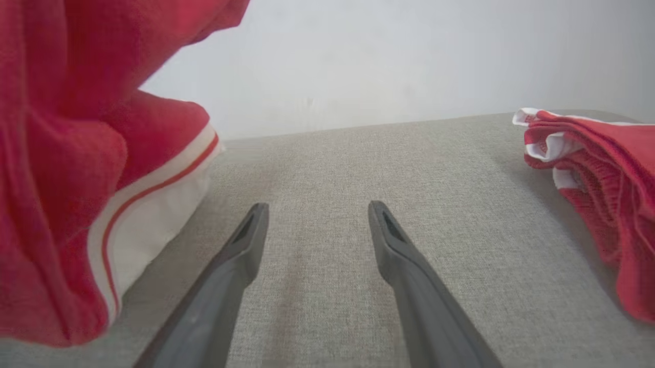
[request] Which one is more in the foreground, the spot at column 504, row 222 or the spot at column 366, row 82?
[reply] the spot at column 504, row 222
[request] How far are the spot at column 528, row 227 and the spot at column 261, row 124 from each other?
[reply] about 0.442m
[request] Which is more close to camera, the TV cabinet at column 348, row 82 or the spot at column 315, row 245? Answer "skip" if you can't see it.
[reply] skip
